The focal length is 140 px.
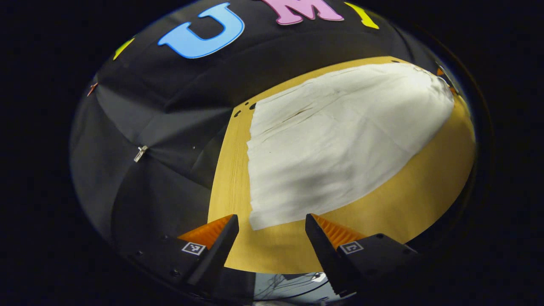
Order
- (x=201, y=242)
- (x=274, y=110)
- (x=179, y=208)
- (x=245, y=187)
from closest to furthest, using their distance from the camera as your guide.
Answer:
(x=201, y=242) → (x=245, y=187) → (x=274, y=110) → (x=179, y=208)

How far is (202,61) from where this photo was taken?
1.220 feet

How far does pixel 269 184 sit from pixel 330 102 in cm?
28.1

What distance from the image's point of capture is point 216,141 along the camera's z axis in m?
0.715

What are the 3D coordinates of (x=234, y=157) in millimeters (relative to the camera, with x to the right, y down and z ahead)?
(-107, 3, 374)

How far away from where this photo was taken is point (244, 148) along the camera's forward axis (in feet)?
1.231

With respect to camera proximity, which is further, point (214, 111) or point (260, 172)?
point (214, 111)

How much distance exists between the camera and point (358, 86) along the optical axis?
11.54 inches

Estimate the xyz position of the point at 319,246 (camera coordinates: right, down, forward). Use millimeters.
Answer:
(40, 88, 87)

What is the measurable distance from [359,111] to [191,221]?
0.943 metres

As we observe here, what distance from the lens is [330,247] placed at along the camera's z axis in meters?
0.072

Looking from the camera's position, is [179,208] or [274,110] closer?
[274,110]

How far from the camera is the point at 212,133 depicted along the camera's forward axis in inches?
27.05

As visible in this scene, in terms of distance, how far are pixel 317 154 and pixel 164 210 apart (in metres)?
0.802

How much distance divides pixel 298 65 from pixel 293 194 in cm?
61.8

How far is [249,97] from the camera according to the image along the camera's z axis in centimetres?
62.8

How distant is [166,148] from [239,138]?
0.461m

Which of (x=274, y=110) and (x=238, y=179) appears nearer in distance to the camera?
(x=238, y=179)

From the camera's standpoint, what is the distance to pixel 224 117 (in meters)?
0.680

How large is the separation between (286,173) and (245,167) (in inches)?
4.58

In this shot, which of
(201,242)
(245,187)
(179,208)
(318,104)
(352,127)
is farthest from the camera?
(179,208)

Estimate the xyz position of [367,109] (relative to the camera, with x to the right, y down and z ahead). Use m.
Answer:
(0.214, -0.118, 0.234)

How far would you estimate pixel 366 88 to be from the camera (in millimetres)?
272
